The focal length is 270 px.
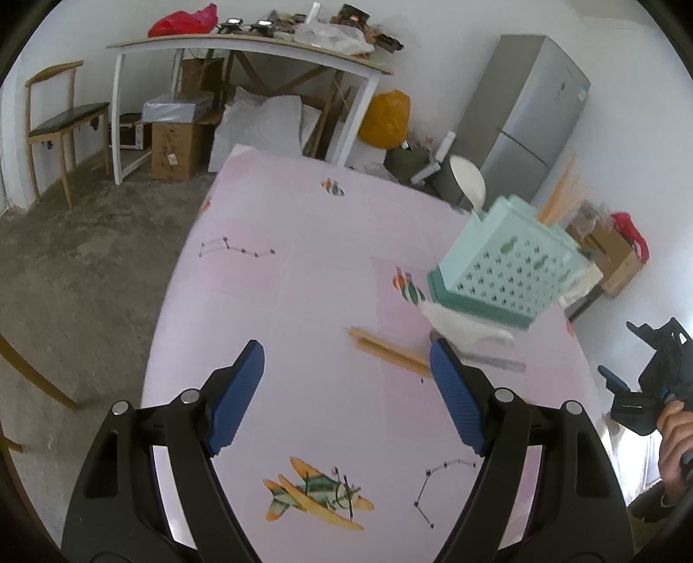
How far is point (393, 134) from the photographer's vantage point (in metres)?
1.545

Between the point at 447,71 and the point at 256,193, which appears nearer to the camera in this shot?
the point at 256,193

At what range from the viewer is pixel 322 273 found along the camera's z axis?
271 millimetres

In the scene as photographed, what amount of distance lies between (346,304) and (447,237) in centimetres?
27.0

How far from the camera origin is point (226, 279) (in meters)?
0.224

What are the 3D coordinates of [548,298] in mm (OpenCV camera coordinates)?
(274, 30, 286)

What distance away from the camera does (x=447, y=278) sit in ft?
0.952

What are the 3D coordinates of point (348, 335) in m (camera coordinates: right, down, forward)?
(0.001, 0.052, 0.227)

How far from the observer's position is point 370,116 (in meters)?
1.463

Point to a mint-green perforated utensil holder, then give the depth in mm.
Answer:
(507,269), 259 mm

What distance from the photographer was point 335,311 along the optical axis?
0.796 ft

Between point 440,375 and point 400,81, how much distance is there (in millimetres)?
2241

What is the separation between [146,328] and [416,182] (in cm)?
206.6

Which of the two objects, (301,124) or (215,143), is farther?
(301,124)

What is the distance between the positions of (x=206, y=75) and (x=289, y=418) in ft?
6.347

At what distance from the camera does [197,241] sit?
0.250 m

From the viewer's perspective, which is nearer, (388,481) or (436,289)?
(388,481)

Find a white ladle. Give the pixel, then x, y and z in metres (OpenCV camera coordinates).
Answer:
(470, 184), at (0.126, -0.094, 0.241)

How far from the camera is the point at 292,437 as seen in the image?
15.1cm
